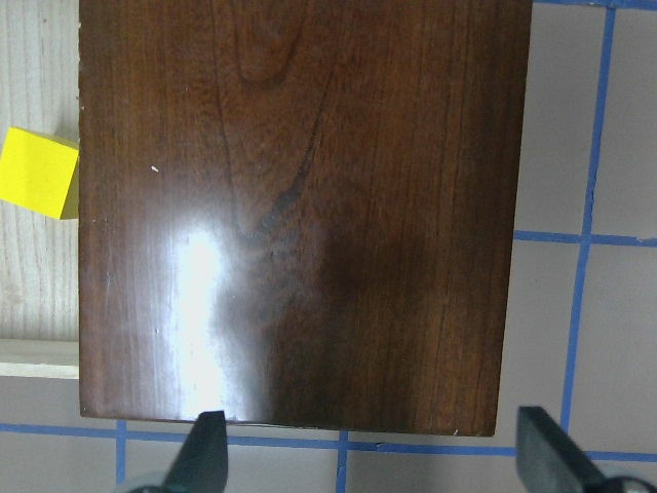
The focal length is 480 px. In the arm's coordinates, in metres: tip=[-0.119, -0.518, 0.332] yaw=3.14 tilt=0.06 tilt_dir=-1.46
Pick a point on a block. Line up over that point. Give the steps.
Block: at (40, 173)
Spot straight below the gripper: (354, 330)
Offset right in the image ≈ -0.208 m
Offset up in the image ≈ 0.104 m
Image right, in the arm's axes = (cos(yaw), sin(yaw)) = (cos(3.14), sin(3.14)) = (-1.000, 0.002)
Image up, in the arm's axes = (-sin(yaw), cos(yaw)) = (-0.002, -1.000)
Move = offset right * image right + offset up * image up = -0.208 * (-1.000, 0.002) + 0.104 * (-0.002, -1.000) = (0.208, -0.104) m
Target = tip + move = (-0.119, -0.518) + (0.208, -0.104) = (0.089, -0.622) m
Distance to move = sqrt(0.208^2 + (-0.104)^2) = 0.233 m
Lined up before moving (within 0.02 m)? 0.233 >= 0.02, so no
